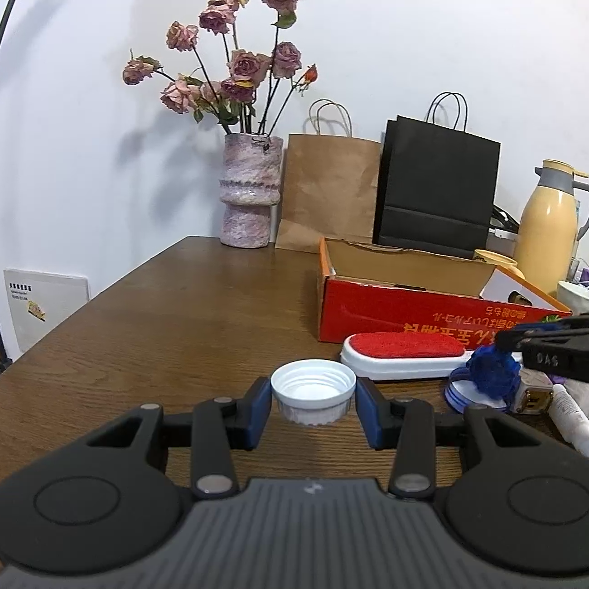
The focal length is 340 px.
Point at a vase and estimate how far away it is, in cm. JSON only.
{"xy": [252, 158], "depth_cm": 61.6}
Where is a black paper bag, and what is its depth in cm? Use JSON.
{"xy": [438, 174], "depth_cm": 64.1}
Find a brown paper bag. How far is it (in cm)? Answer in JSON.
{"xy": [330, 172], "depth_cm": 68.9}
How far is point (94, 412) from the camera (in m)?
0.204
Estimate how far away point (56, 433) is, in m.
0.173
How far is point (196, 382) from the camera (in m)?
0.263
